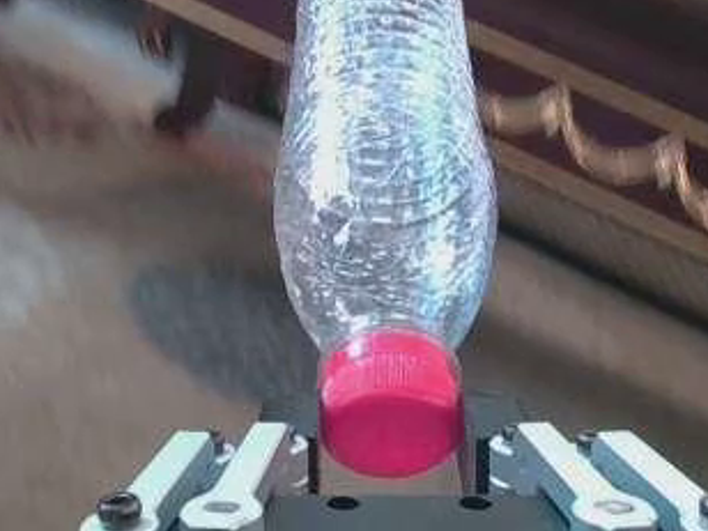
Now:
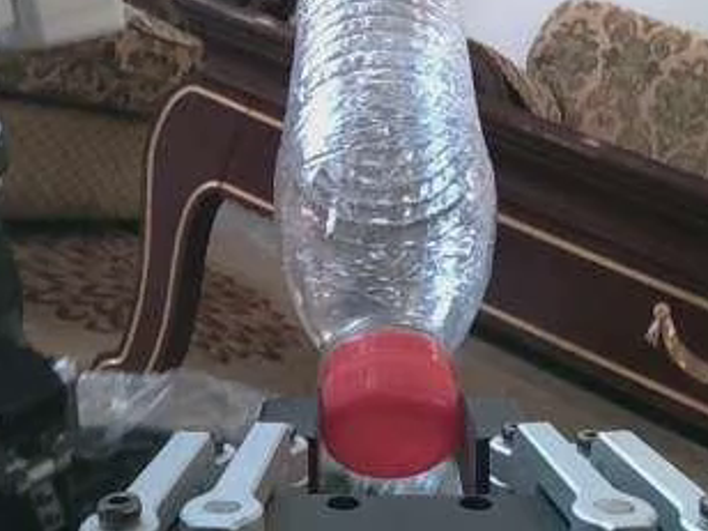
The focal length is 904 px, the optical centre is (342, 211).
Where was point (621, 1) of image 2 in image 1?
out of view
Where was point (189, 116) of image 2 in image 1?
out of view
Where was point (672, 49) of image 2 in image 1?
out of view
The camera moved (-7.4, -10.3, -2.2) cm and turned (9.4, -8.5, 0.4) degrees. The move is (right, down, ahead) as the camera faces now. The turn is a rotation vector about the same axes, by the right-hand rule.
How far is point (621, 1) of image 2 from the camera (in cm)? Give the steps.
In image 1: out of view, so can't triangulate
Estimated depth ≈ 295.2 cm
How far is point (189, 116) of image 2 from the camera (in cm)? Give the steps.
In image 1: out of view, so can't triangulate
Estimated depth ≈ 107.5 cm
